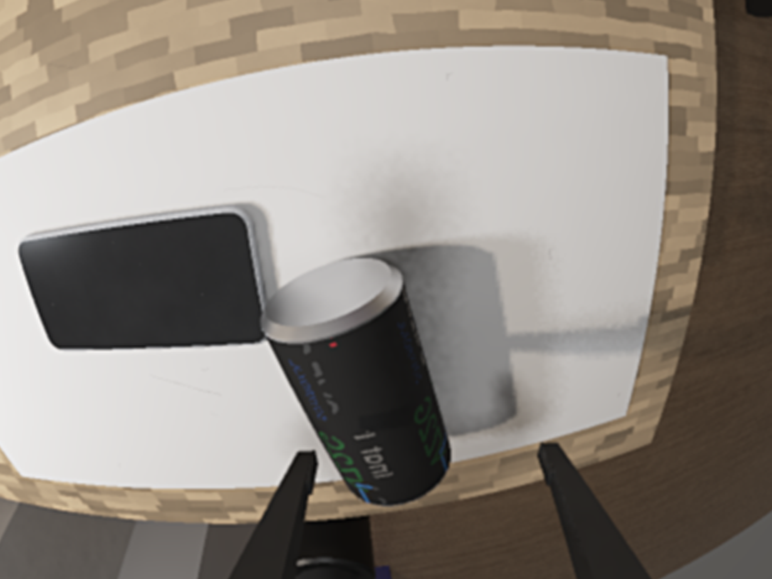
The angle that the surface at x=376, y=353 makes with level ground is 28°.
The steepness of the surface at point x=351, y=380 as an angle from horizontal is 4°.
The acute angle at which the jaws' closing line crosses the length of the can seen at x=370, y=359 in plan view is 77°.
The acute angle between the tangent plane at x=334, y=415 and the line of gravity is 70°.
